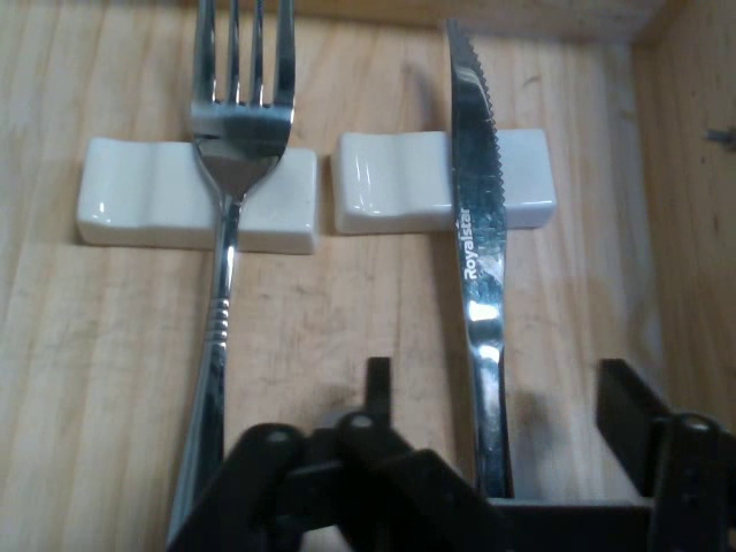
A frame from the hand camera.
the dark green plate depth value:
dark green plate not found
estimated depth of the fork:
21.9 cm
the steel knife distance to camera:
23.4 cm
